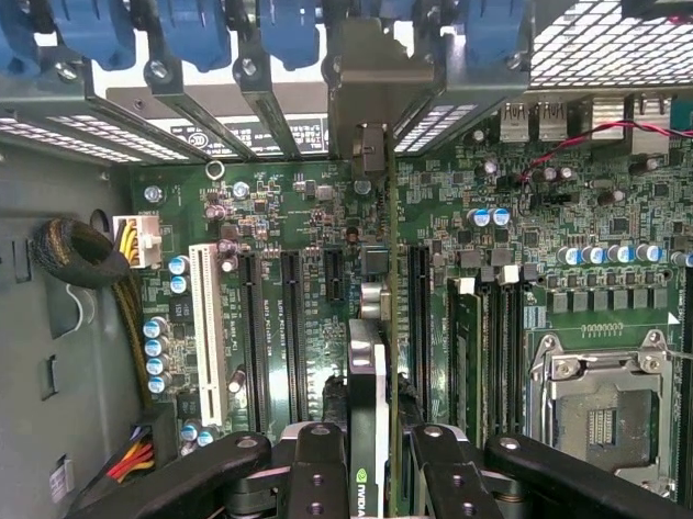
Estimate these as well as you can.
From pixel (657,51), how far is the motherboard @ (304,203)? Answer in m. -> 0.145 metres.
Pixel (424,401) to pixel (274,278), how far? Answer in m. -> 0.097 metres.
What's the z-distance of the motherboard @ (304,203) from the camera? Answer in m. -> 0.209 metres.
Is pixel (657,51) more than 0.06 metres from where the picture was taken? Write 1 for yes and 0 for no. -> 1
Which is the more faraway one, pixel (118,455) or pixel (264,460)? -> Pixel (118,455).
